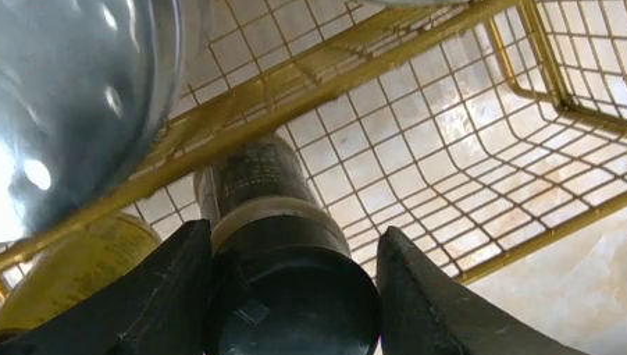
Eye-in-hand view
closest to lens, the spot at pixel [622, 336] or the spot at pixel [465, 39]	the spot at pixel [465, 39]
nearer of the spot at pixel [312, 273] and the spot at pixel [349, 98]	the spot at pixel [312, 273]
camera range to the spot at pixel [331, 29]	25 cm
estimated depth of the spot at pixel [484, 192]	29 cm
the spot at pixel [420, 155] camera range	28 cm
